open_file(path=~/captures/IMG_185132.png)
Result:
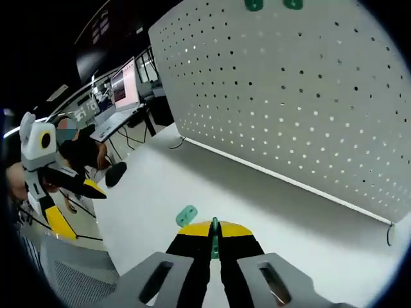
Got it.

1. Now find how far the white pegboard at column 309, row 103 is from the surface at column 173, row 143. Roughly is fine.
Roughly 40 cm.
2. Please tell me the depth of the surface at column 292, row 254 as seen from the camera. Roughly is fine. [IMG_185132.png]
Estimated at 14 cm.
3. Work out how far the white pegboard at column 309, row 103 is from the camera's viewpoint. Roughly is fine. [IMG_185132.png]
Its depth is about 14 cm.
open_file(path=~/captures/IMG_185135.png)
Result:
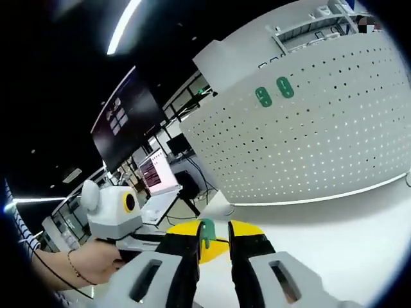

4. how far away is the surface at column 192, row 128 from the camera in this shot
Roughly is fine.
It's roughly 42 cm from the lens.
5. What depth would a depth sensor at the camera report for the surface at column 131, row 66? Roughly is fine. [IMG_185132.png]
Depth: 43 cm.
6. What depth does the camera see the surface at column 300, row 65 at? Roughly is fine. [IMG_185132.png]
Depth: 11 cm.
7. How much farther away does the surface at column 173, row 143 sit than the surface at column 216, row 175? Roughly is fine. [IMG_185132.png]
I'd say 14 cm.
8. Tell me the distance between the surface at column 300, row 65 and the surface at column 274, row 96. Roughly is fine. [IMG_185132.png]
Close to 6 cm.
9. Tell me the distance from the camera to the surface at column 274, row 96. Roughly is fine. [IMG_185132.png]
Approximately 17 cm.
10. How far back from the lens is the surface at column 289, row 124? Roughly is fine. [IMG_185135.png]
About 25 cm from the camera.
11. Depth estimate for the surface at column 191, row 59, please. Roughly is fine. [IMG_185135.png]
253 cm.
